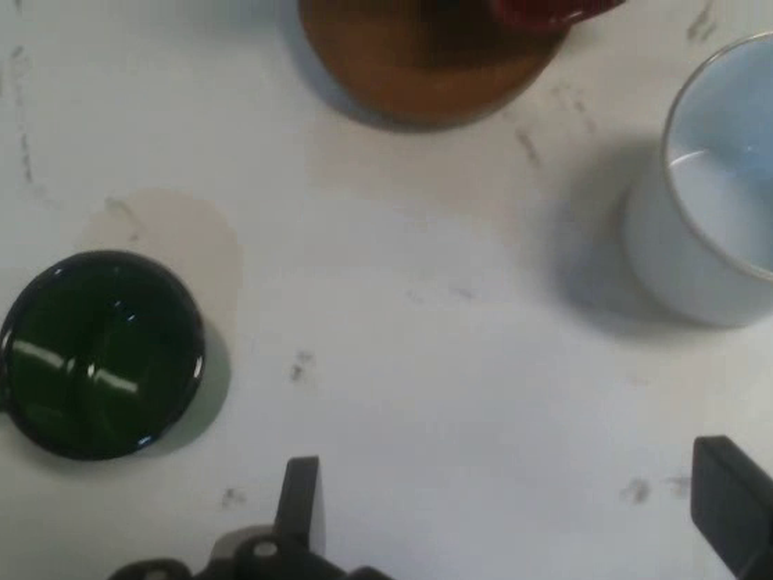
[request] From this photo, how wide is the green cup?
a: 29 millimetres b: 17 millimetres c: 50 millimetres d: 87 millimetres
[reply] d
[request] If I drew a straight line from the white mug at (723, 194) to the green cup at (99, 354), how long would it be?
a: 173 millimetres b: 303 millimetres c: 531 millimetres d: 931 millimetres
[reply] b
